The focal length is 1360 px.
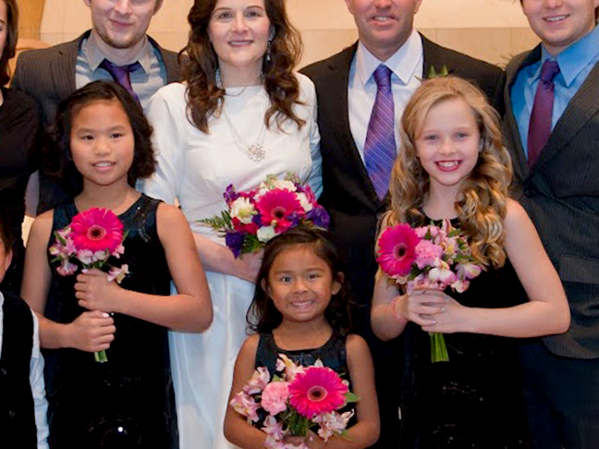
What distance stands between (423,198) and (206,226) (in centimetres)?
55

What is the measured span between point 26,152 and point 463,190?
1.05 m

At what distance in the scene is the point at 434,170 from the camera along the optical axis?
313 centimetres

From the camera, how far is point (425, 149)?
10.3 feet

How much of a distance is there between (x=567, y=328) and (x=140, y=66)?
1.34m

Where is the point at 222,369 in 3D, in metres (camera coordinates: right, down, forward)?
(-0.19, 0.36, 3.35)

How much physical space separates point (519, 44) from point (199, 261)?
5460 millimetres

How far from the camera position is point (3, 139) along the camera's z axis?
10.7 feet

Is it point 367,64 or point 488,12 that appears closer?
point 367,64

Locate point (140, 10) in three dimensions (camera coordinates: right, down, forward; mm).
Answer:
(-404, -546, 3462)

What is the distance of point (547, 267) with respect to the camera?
3109 millimetres

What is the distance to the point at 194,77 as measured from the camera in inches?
135

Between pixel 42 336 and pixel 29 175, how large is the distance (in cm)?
41

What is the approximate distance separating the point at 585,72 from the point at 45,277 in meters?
1.38

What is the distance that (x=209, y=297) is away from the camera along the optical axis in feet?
10.7

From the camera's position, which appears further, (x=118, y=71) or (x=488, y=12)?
(x=488, y=12)

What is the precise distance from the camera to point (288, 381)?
3041mm

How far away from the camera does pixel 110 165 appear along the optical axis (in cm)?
321

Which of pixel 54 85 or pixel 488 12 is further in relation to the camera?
pixel 488 12

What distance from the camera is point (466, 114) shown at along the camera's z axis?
3.14 metres

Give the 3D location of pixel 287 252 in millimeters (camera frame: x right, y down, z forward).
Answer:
(-30, 67, 3227)
